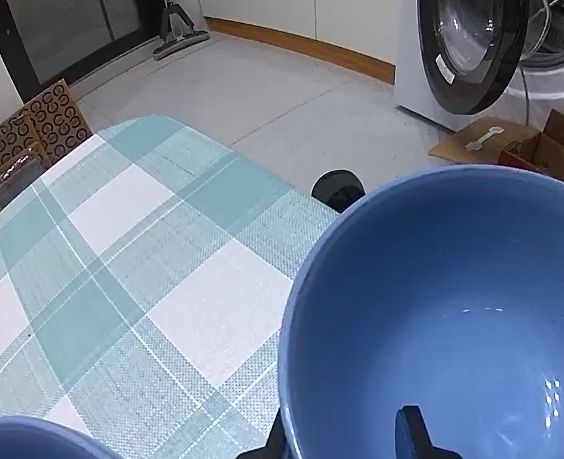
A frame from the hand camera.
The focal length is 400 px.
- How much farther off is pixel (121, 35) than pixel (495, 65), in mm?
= 1112
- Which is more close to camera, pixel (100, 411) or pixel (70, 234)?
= pixel (100, 411)
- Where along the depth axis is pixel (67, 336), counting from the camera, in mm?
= 243
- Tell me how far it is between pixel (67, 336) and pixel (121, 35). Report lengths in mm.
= 1810
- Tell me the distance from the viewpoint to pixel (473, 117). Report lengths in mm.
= 923
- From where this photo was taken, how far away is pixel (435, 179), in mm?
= 154
